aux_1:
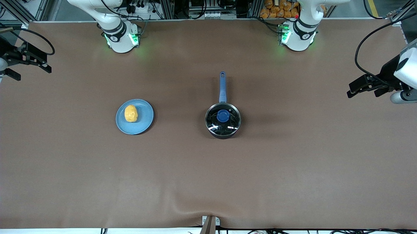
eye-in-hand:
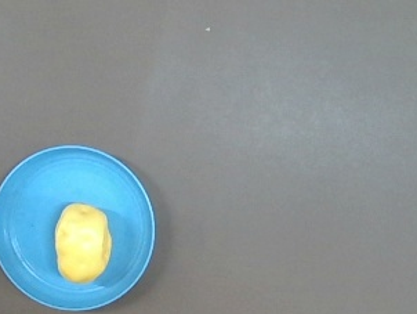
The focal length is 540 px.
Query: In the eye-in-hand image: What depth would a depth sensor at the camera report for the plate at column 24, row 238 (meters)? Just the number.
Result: 0.633
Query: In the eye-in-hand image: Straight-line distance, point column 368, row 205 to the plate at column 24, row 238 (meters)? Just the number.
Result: 0.417
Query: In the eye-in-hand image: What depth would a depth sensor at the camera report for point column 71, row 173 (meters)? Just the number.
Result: 0.635
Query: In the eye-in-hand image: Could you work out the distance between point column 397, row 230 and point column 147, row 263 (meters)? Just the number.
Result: 0.300
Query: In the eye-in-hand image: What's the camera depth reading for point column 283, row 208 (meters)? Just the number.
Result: 0.647
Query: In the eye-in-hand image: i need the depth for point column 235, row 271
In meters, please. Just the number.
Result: 0.648
